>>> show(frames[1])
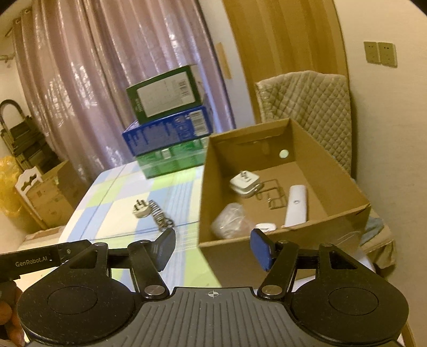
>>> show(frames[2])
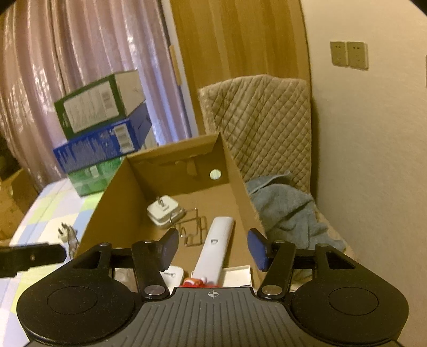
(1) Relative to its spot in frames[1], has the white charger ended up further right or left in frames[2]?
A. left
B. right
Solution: A
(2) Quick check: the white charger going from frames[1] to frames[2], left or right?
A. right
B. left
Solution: B
